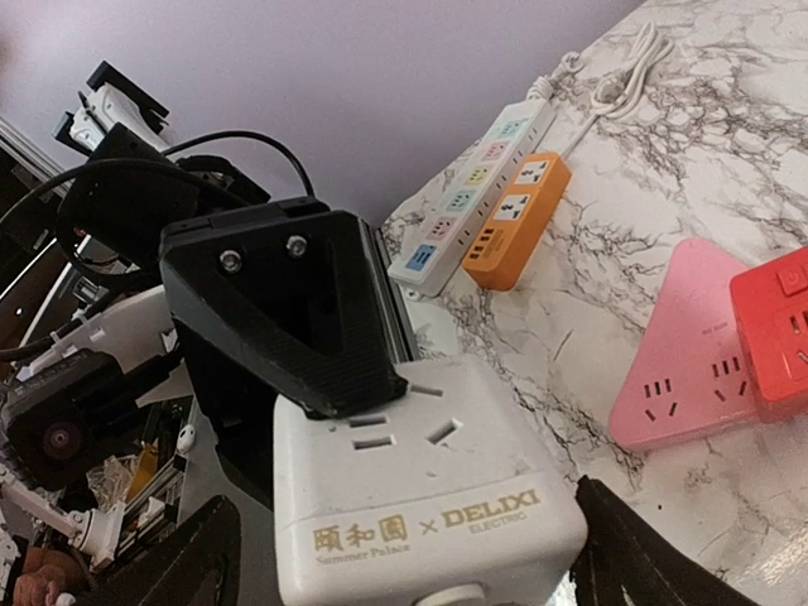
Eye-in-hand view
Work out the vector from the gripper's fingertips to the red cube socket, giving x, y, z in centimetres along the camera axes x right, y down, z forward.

(15.7, -5.5, 4.2)

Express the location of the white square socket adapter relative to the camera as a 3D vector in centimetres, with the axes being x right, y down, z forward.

(0.6, 3.4, 7.0)

